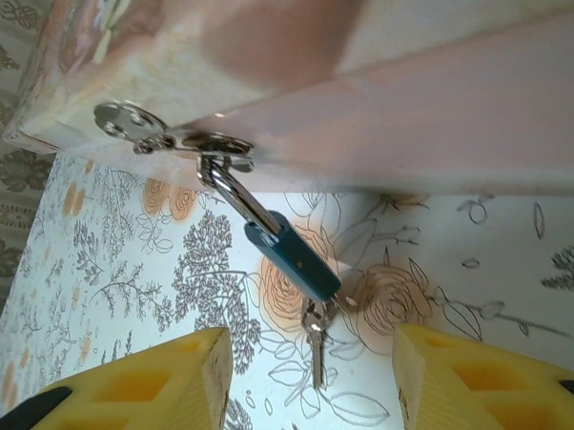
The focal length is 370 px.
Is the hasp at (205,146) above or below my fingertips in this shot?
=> above
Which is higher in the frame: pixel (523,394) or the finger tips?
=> the finger tips
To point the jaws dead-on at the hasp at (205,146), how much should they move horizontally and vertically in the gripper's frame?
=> left 2.5 cm / up 4.7 cm
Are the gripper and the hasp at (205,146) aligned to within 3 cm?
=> nope
